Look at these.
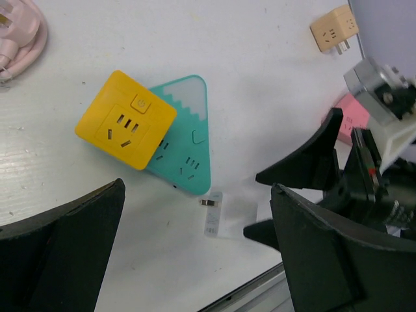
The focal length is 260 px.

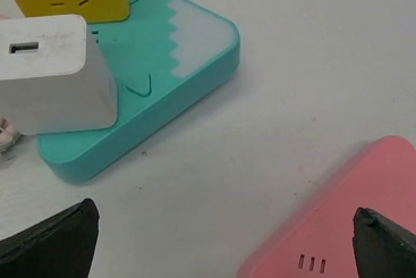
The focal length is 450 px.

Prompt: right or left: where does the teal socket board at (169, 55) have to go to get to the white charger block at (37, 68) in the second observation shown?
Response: left

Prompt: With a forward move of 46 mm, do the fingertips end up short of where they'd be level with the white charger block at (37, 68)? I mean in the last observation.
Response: yes

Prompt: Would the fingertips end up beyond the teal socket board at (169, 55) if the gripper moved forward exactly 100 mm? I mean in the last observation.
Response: no

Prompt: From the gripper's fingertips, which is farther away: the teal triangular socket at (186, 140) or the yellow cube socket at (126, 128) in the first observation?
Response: teal triangular socket

